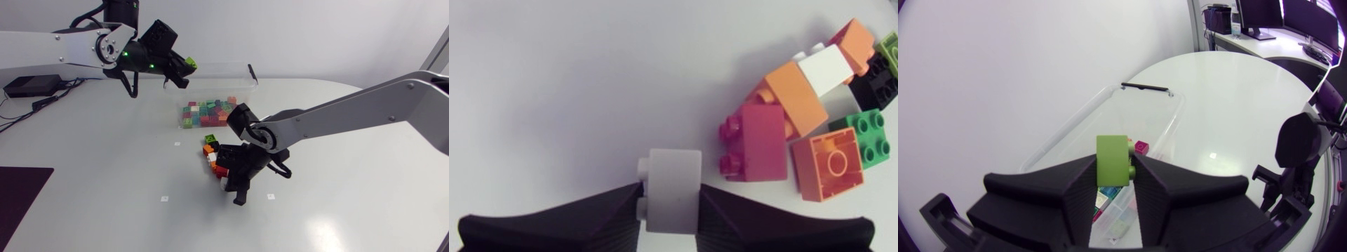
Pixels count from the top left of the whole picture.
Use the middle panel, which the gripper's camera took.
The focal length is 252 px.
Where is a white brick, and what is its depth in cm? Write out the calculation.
Location: (671, 190)
Opposite edges: (667, 233), (670, 149)
Apparent span = √((670 − 667)² + (233 − 149)²) = 84 px
Real span ≈ 3.1 cm
Distance = focal length × real span ÷ apparent span = 252 × 3.1 ÷ 84 = 9.3 cm
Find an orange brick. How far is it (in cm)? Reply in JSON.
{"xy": [796, 96], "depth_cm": 10.0}
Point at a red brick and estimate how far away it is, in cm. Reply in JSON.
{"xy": [752, 141], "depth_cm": 9.6}
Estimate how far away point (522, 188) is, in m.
0.121
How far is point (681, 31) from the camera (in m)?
0.142
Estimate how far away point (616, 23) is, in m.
0.143
